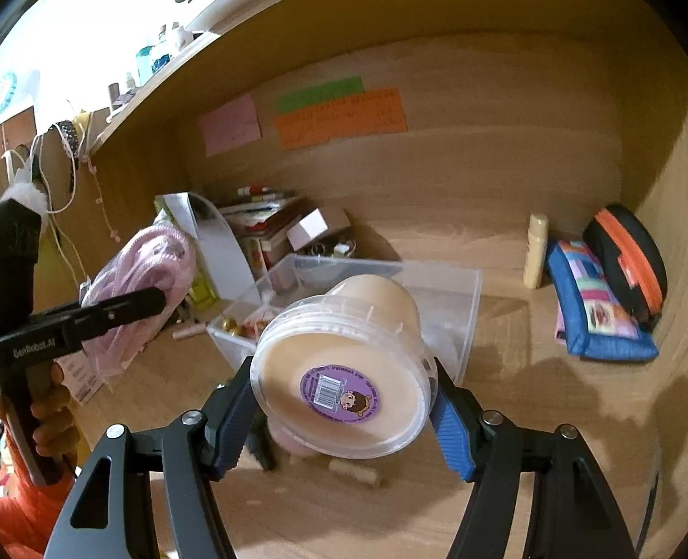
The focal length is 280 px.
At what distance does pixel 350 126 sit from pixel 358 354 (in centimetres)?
36.7

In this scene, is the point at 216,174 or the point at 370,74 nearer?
the point at 370,74

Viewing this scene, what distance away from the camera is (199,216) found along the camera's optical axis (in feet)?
1.265

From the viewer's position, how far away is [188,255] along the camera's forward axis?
161 millimetres

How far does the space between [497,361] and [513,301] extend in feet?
0.347

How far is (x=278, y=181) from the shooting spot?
0.452m

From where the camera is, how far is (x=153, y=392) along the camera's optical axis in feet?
0.997

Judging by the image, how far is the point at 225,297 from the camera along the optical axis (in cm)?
48.2

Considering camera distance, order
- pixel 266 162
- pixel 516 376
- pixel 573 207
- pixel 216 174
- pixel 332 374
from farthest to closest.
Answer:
pixel 216 174 > pixel 266 162 > pixel 573 207 > pixel 516 376 > pixel 332 374

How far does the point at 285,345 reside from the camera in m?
0.082

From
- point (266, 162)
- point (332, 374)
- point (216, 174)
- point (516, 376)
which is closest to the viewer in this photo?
point (332, 374)

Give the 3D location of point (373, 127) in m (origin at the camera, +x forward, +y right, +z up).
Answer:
(0.346, 0.041, 0.210)

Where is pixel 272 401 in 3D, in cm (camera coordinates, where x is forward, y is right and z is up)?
(9.4, -2.6, -4.4)

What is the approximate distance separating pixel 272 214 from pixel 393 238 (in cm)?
18.7

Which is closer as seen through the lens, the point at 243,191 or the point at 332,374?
the point at 332,374

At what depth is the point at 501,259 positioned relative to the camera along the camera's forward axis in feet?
1.215

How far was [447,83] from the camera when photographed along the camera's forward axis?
27.1 cm

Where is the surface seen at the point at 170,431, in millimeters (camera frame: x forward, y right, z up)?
(59, -49, -42)

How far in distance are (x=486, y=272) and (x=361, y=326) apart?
0.367m

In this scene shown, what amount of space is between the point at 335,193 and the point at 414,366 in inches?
15.28

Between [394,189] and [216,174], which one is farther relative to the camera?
[216,174]

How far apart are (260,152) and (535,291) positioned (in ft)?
1.576

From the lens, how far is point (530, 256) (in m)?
0.303
